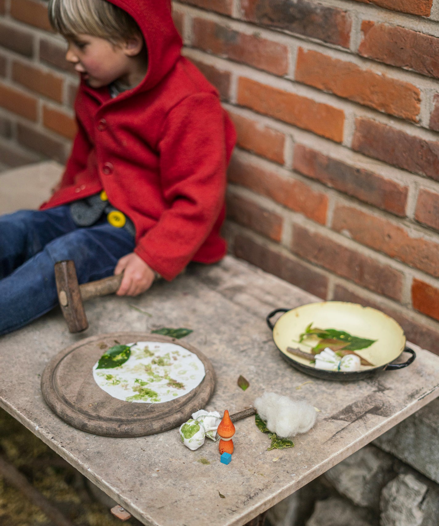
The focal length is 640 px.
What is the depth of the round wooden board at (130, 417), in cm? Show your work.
Endpoints: (40, 383), (214, 383)
Actual size ≈ 33.7 cm
Size in pixels = 214 - 40 = 174 px
Distance = focal length · actual size / size in pixels = 640 · 33.7 / 174 = 124.0 cm
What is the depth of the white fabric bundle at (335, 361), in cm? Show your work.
Endpoints: (314, 357), (360, 363)
Actual size ≈ 10.0 cm
Size in pixels = √((360 - 314)² + (363 - 357)²) = 46 px
Distance = focal length · actual size / size in pixels = 640 · 10.0 / 46 = 139.1 cm
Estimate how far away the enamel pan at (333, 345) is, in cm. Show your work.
Endpoints: (277, 349), (402, 329)
Actual size ≈ 29.4 cm
Size in pixels = √((402 - 277)² + (349 - 329)²) = 127 px
Distance = focal length · actual size / size in pixels = 640 · 29.4 / 127 = 148.2 cm
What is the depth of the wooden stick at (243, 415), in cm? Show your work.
Endpoints: (230, 419), (256, 409)
Actual size ≈ 5.4 cm
Size in pixels = √((256 - 230)² + (419 - 409)²) = 28 px
Distance = focal length · actual size / size in pixels = 640 · 5.4 / 28 = 123.4 cm
